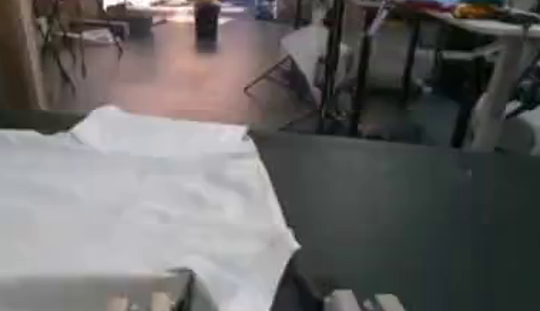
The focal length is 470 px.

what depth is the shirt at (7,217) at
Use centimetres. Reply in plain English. The shirt at (7,217) lies at roughly 34.0 cm from the camera.
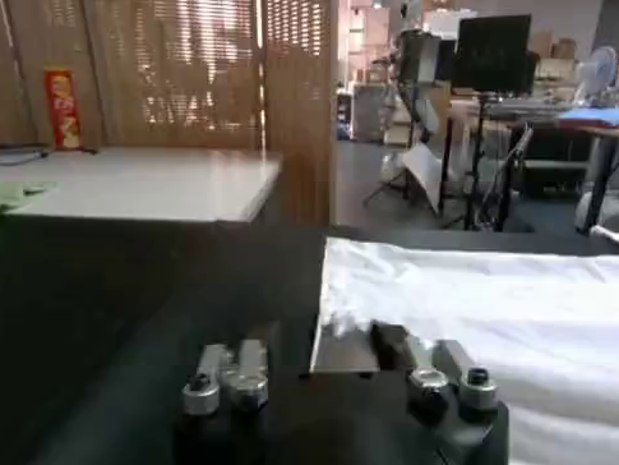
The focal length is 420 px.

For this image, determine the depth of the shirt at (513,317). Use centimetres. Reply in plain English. The estimated depth of the shirt at (513,317) from the camera is 35.9 cm.
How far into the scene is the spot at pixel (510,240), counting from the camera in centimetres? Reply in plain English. The spot at pixel (510,240) appears at a camera distance of 52.4 cm.
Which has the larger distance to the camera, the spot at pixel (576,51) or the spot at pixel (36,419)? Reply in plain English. Of the two, the spot at pixel (576,51) and the spot at pixel (36,419), the farther is the spot at pixel (576,51).
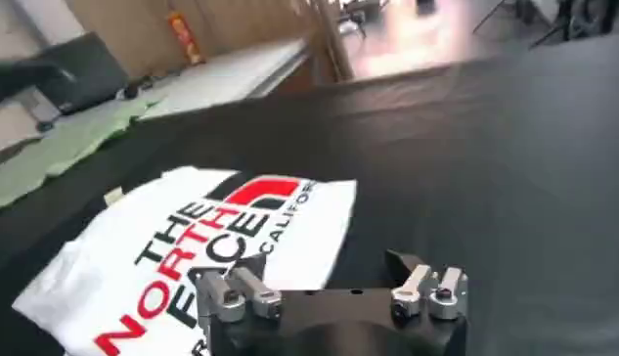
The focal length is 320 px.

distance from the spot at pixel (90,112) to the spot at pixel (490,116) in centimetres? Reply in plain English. From the spot at pixel (90,112) to the spot at pixel (490,116) it is 145.9 cm.
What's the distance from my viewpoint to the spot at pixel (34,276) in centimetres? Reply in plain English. Relative to the camera, the spot at pixel (34,276) sits at a depth of 39.1 cm.
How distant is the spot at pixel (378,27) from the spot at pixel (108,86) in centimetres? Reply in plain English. The spot at pixel (108,86) and the spot at pixel (378,27) sit about 373.9 cm from each other.
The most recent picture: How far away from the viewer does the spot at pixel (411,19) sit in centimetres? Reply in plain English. The depth of the spot at pixel (411,19) is 396.3 cm.
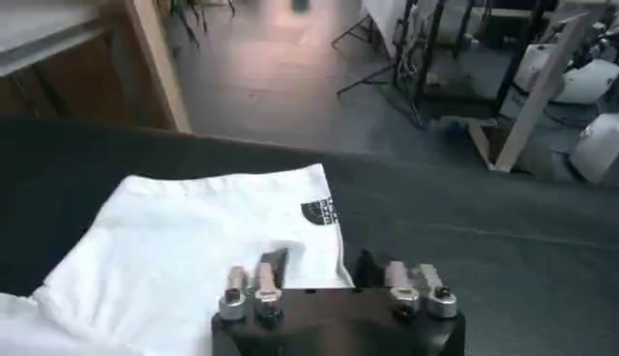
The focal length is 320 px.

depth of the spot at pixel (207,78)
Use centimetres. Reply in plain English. The spot at pixel (207,78) lies at roughly 224.4 cm from the camera.
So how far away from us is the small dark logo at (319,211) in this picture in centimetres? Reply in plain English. The camera is separated from the small dark logo at (319,211) by 23.6 cm.
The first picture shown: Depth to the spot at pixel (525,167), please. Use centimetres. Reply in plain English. The spot at pixel (525,167) is at a depth of 49.1 cm.
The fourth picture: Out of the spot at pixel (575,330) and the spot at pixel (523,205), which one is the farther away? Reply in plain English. Of the spot at pixel (575,330) and the spot at pixel (523,205), the one farther from the camera is the spot at pixel (523,205).
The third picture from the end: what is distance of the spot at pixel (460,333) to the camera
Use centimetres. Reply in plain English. The distance from the camera to the spot at pixel (460,333) is 33.7 cm.
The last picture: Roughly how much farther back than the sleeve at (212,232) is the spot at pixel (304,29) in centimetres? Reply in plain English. The offset in depth of the spot at pixel (304,29) relative to the sleeve at (212,232) is 275.1 cm.
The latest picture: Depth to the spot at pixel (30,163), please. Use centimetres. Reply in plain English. The spot at pixel (30,163) is at a depth of 27.4 cm.
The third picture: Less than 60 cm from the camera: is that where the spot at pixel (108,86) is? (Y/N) N
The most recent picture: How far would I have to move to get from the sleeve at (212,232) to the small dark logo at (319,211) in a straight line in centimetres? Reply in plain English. The distance separating the sleeve at (212,232) and the small dark logo at (319,211) is roughly 7.7 cm.
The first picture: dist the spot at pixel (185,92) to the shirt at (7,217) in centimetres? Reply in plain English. The spot at pixel (185,92) and the shirt at (7,217) are 314.3 cm apart.
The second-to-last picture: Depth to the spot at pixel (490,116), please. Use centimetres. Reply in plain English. Along the camera's viewing axis, the spot at pixel (490,116) is 32.6 cm out.
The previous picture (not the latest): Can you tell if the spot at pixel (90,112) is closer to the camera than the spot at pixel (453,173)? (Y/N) N
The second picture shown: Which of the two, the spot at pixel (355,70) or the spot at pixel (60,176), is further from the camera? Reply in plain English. For the spot at pixel (355,70) versus the spot at pixel (60,176), the deeper object is the spot at pixel (355,70).
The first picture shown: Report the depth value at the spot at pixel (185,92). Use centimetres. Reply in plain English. The image puts the spot at pixel (185,92) at a depth of 341.2 cm.
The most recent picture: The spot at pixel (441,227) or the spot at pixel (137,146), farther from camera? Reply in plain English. Of the spot at pixel (441,227) and the spot at pixel (137,146), the more remote from the camera is the spot at pixel (137,146).
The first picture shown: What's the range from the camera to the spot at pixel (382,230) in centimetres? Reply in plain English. The distance from the camera to the spot at pixel (382,230) is 36.9 cm.
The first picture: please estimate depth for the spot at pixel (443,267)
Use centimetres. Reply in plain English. The camera is separated from the spot at pixel (443,267) by 33.1 cm.
